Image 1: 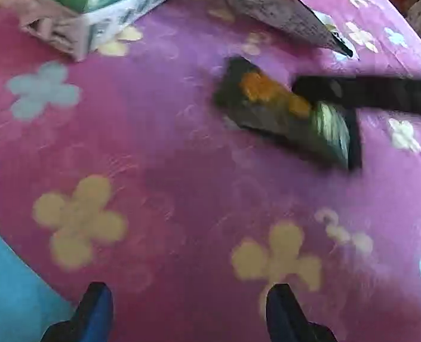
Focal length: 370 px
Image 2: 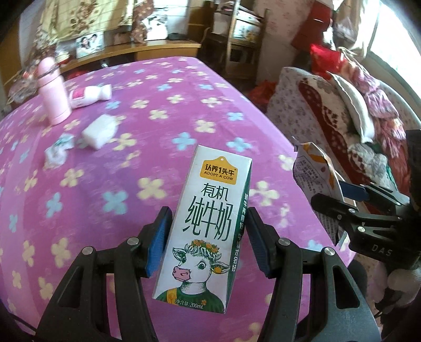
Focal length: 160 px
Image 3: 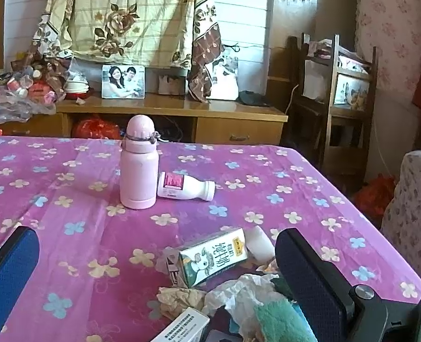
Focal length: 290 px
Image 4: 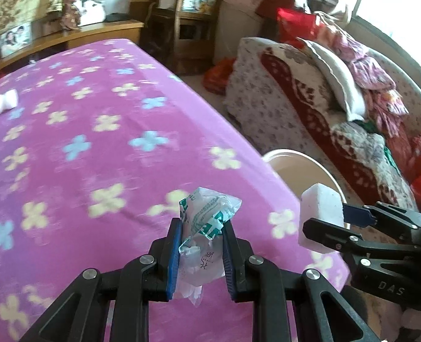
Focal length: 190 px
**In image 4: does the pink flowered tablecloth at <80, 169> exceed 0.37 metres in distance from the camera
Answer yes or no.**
No.

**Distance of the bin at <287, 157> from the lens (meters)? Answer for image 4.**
0.435 metres.

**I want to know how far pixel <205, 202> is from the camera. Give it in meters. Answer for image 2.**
0.106 metres.

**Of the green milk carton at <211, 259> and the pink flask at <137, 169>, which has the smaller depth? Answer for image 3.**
The green milk carton.

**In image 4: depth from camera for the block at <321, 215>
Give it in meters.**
0.139 metres.

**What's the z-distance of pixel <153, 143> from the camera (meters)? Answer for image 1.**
0.175 metres.

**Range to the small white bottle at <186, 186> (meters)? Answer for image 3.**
0.545 metres.

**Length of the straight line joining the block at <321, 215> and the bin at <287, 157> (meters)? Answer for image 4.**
0.318 metres.

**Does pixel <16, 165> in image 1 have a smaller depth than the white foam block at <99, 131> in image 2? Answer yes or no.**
Yes.

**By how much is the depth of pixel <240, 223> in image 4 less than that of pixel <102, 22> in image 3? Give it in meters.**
1.190 metres.

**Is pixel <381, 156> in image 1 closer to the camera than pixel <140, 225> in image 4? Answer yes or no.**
No.

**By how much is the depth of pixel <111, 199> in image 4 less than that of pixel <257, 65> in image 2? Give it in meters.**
1.077 metres.

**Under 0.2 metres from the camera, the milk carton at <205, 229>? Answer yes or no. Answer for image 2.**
Yes.

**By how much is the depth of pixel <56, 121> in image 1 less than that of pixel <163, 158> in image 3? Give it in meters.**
0.586 metres.

